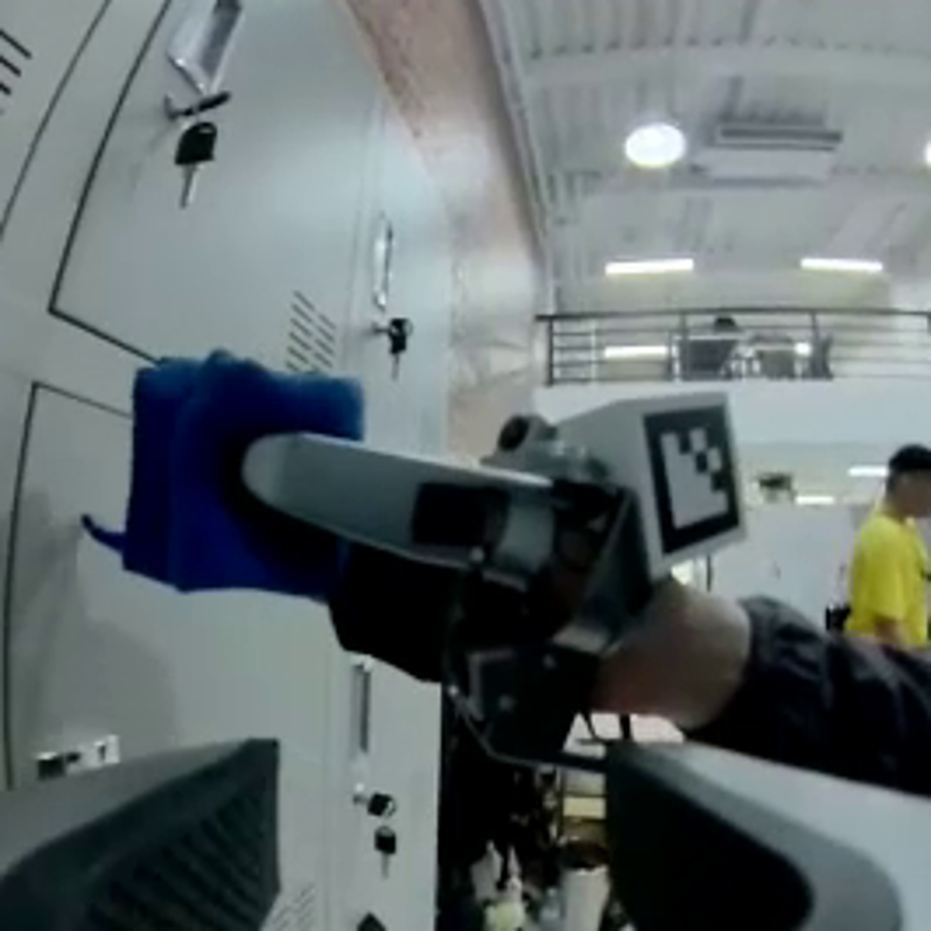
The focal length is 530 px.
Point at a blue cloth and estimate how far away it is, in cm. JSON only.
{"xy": [197, 533], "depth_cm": 14.8}
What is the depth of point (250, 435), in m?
0.153
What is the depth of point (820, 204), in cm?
393.9
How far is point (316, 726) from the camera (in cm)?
38.0
